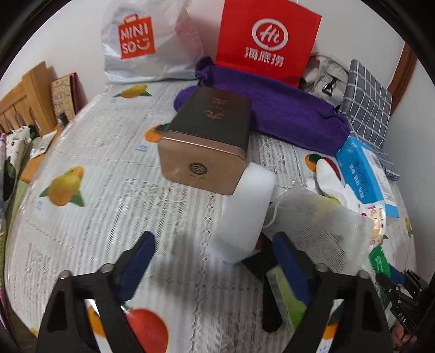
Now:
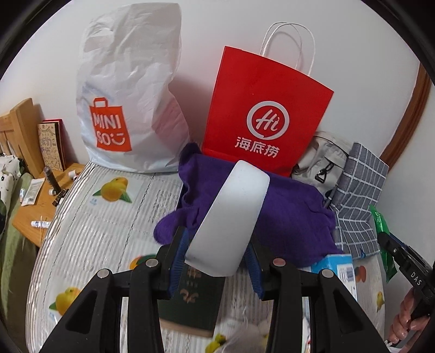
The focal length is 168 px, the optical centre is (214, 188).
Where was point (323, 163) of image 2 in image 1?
[327, 79]
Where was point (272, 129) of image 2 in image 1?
[275, 41]
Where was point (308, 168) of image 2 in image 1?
[314, 83]
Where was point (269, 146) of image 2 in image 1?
[275, 55]
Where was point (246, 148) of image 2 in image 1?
[254, 58]
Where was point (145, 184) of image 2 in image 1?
[164, 86]
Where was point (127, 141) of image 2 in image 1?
[151, 45]
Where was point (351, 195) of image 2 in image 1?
[359, 106]
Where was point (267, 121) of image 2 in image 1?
[269, 34]
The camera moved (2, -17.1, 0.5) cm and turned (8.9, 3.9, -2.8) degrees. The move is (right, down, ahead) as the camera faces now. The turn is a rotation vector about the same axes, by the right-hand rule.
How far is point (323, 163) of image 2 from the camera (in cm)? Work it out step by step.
Same point in image 1: (327, 79)
Lens distortion: too large to triangulate
Estimated depth ≈ 36.8 cm
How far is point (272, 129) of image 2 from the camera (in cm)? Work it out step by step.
Same point in image 1: (275, 41)
Lens distortion: too large to triangulate
Estimated depth ≈ 30.3 cm
